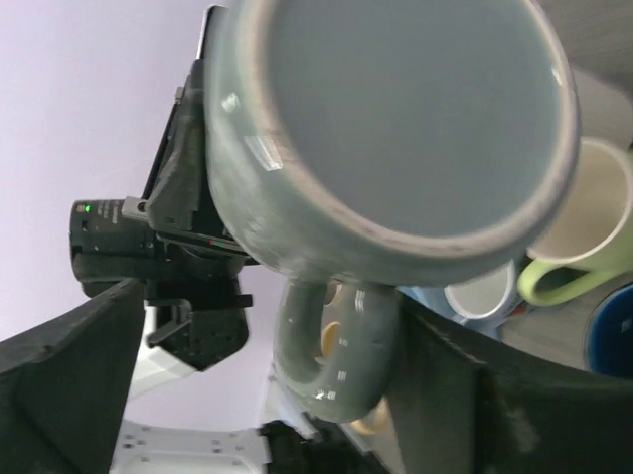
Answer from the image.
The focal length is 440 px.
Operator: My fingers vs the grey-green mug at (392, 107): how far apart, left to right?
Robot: Looks like 3.2 cm right.
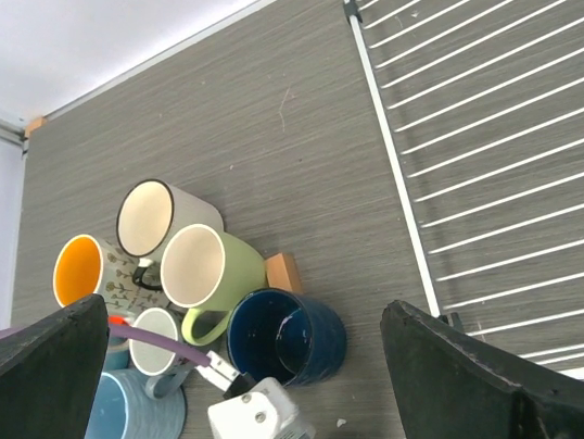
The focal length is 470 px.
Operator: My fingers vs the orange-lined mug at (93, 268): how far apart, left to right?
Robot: Looks like 18.0 cm left.
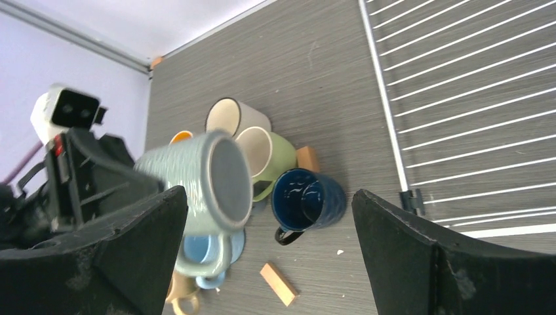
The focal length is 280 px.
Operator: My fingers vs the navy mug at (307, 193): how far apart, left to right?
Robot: Looks like 5.8 cm right.
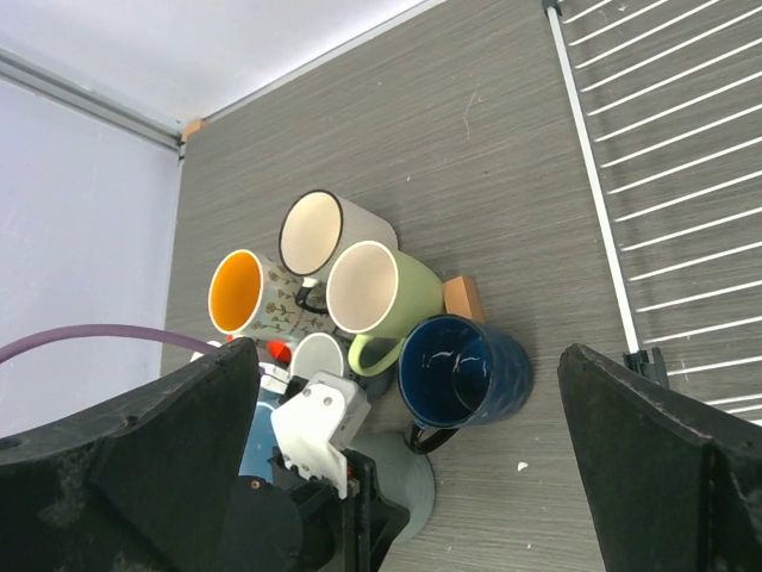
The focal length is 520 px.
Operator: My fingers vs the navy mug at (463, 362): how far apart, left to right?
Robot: Looks like 4.6 cm right.
